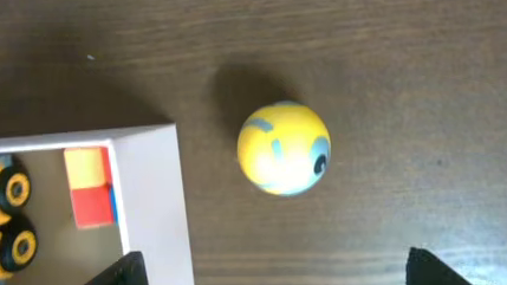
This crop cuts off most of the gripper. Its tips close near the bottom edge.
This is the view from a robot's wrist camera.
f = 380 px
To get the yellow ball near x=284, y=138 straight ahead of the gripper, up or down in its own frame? down
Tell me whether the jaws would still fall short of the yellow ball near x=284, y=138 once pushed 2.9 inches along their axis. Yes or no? yes
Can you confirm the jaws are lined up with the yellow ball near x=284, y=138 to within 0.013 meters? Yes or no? no
